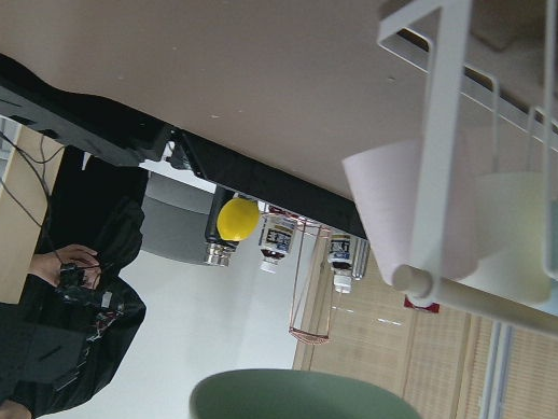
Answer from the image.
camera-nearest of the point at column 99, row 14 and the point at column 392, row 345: point at column 99, row 14
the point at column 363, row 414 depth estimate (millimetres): 172
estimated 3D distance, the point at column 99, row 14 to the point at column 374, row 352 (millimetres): 1679
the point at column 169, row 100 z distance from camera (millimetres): 536
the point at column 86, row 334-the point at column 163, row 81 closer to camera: point at column 163, row 81
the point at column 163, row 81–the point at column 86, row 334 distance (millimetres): 818
